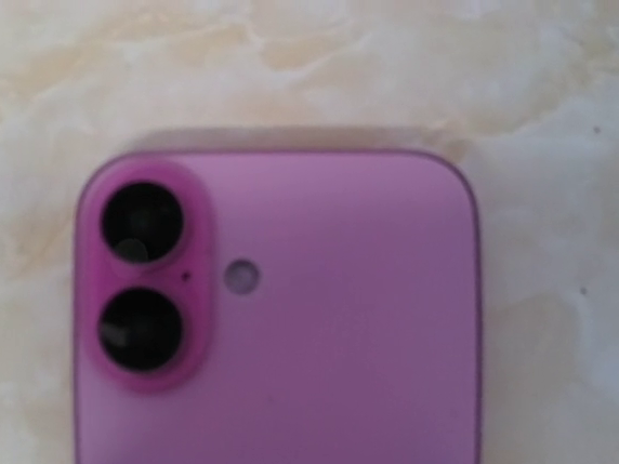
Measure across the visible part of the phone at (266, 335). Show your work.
Real size ≈ 6.8 cm
Edges: (75, 335), (479, 335)
Size in pixels = 479 − 75 = 404 px
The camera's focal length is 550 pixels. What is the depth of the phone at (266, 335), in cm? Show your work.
Distance = focal length × real size / size in pixels = 550 × 6.8 / 404 = 9.3 cm
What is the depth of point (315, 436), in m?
0.09
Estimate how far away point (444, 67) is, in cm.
10.2
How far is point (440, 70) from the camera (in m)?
0.10
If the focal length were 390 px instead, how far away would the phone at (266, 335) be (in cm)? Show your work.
Distance = focal length × real size / size in pixels = 390 × 6.8 / 404 = 6.6 cm
